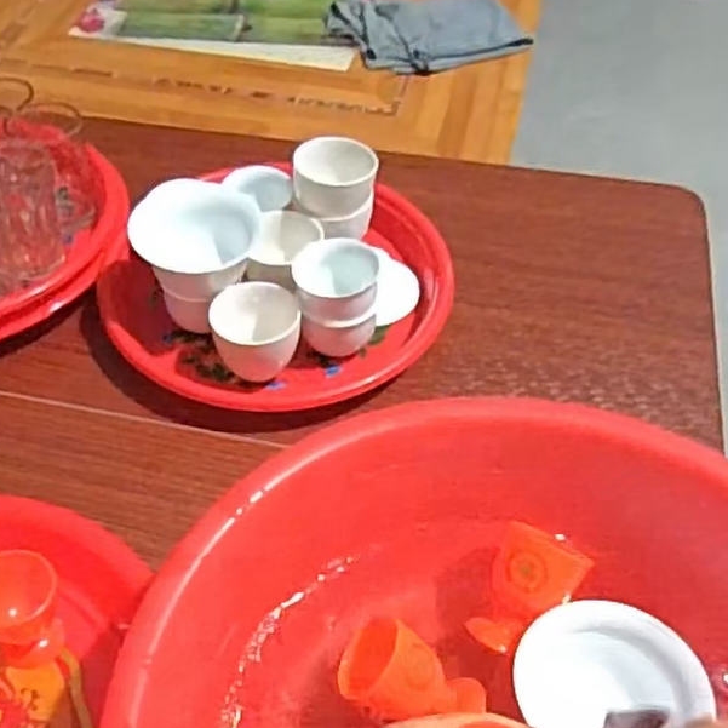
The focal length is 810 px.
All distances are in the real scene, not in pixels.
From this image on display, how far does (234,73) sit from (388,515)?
609 mm

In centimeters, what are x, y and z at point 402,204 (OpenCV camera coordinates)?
(2.6, -11.4, 61.2)

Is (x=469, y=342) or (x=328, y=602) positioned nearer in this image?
(x=328, y=602)

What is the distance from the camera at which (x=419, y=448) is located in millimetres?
394

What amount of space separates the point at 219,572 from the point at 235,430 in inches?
7.20

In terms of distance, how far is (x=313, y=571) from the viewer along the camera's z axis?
1.274 feet

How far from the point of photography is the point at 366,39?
902mm

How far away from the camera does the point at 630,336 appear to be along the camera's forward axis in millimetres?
579

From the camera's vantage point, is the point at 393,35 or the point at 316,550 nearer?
the point at 316,550

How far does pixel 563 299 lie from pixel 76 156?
369mm

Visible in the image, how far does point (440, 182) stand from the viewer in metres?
0.667

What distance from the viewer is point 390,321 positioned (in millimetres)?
568

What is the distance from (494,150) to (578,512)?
466 mm

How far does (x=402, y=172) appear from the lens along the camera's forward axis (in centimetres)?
66.8

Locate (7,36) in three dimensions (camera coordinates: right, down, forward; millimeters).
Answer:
(-398, -363, 903)

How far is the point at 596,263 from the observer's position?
2.065 ft

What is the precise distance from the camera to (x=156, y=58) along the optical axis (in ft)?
2.882

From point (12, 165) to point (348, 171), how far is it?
237 millimetres

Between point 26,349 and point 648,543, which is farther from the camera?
point 26,349

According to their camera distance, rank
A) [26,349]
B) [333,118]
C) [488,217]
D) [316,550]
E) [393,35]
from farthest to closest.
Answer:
[393,35], [333,118], [488,217], [26,349], [316,550]

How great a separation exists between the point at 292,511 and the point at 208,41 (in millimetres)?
692

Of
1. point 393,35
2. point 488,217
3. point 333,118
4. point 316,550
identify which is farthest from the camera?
point 393,35

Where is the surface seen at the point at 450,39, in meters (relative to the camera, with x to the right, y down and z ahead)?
(0.083, -0.329, 0.889)
